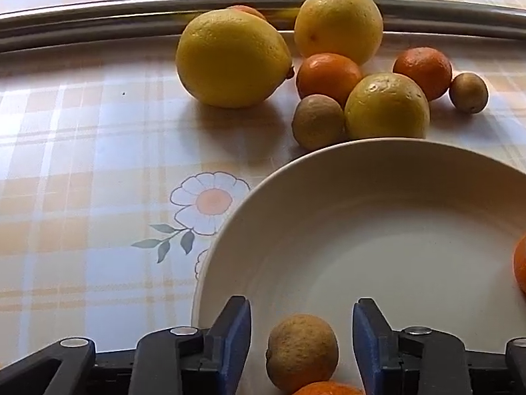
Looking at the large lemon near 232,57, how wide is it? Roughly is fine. 0.06 m
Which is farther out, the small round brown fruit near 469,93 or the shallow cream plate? the small round brown fruit
